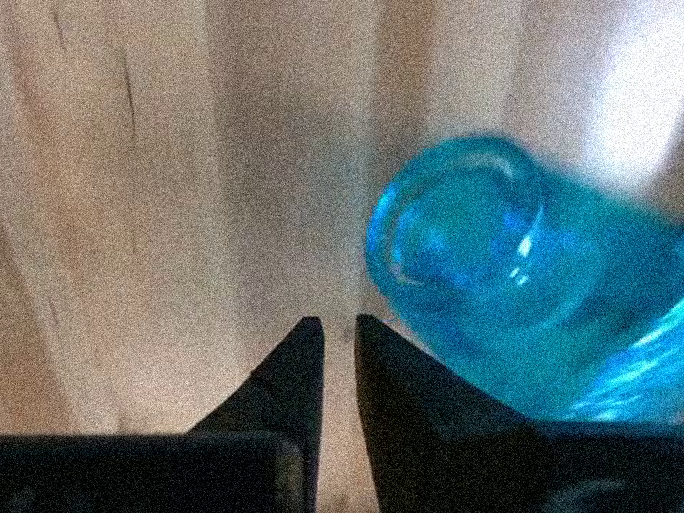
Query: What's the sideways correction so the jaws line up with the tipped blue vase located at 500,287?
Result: 61 mm right
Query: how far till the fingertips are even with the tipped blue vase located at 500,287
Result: Around 51 mm
